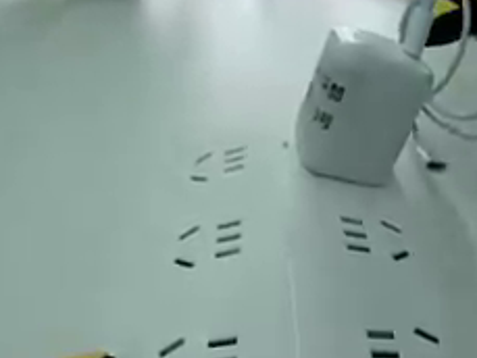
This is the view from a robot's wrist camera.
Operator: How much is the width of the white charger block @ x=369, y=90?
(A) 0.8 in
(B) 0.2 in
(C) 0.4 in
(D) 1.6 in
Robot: (D)
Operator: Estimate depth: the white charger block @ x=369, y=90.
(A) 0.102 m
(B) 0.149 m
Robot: (B)
